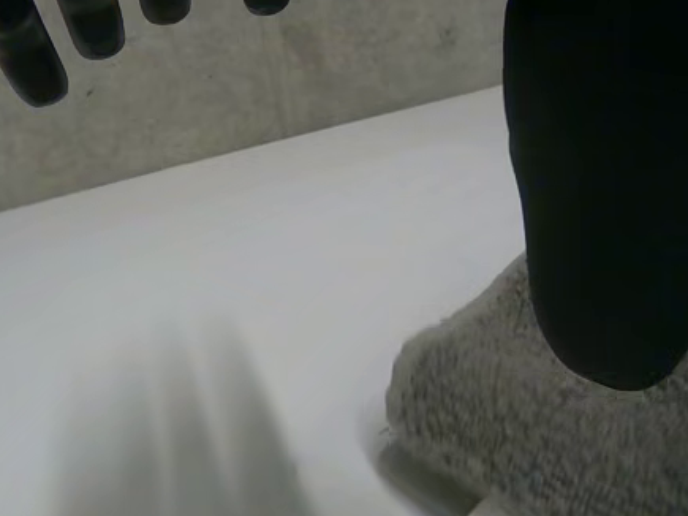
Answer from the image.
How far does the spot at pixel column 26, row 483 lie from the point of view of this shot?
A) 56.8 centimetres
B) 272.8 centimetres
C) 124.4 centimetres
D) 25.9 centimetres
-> D
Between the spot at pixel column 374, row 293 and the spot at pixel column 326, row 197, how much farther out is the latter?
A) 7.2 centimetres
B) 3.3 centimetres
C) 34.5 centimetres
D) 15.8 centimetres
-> D
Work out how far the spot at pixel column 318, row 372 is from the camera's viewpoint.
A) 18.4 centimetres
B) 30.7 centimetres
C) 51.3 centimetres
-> B
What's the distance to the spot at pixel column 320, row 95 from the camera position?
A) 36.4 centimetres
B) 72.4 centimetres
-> B
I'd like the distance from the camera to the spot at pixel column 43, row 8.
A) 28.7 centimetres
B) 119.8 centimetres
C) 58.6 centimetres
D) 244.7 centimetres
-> C
